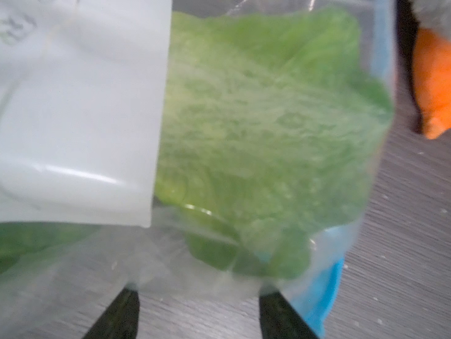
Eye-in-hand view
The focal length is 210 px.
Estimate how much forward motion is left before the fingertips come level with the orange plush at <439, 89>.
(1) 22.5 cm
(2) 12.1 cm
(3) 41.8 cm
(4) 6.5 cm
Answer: 2
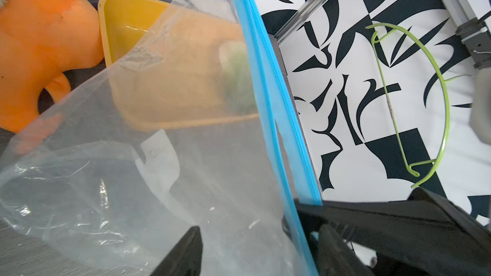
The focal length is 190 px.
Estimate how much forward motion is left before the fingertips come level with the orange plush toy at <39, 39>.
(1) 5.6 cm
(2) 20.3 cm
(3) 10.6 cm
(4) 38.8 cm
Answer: 2
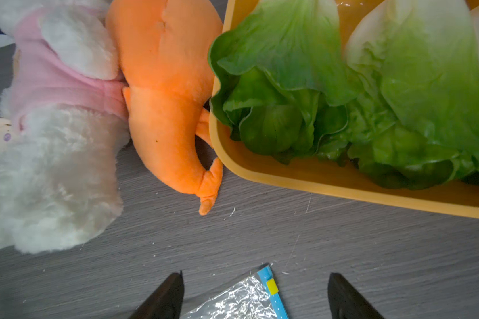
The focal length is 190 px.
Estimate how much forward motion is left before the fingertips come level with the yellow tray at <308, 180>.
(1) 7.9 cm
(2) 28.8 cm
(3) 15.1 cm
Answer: 1
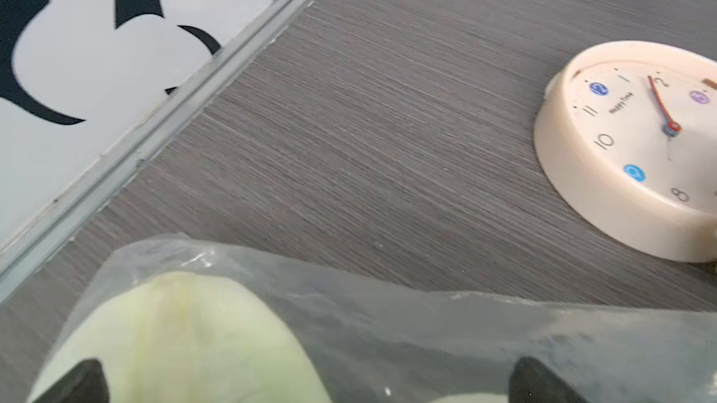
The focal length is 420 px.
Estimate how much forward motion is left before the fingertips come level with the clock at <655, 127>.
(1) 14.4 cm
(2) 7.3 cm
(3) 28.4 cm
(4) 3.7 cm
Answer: 1
